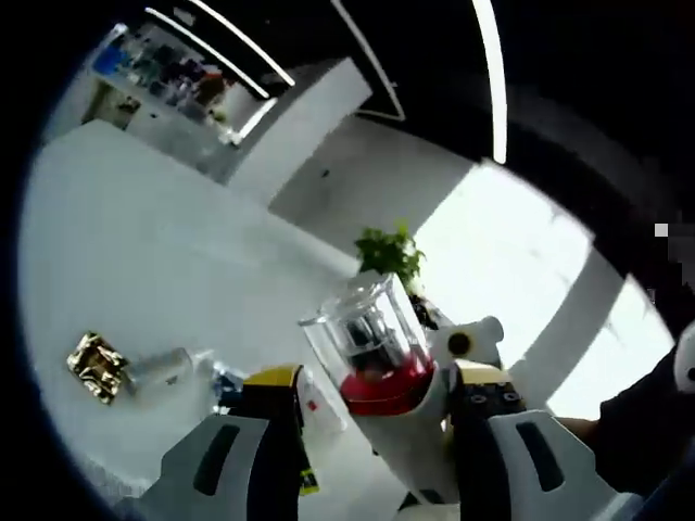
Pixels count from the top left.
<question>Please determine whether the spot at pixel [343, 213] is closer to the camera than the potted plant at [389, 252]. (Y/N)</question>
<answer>N</answer>
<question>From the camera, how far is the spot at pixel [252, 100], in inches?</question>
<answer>130.3 inches</answer>
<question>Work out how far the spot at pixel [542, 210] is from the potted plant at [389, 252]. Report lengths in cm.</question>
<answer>217.6 centimeters</answer>
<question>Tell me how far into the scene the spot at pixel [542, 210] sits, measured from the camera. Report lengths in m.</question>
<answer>1.982 meters</answer>
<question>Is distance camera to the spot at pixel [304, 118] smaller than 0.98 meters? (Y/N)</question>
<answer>N</answer>
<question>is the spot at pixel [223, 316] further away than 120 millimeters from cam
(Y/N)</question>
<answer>Y</answer>
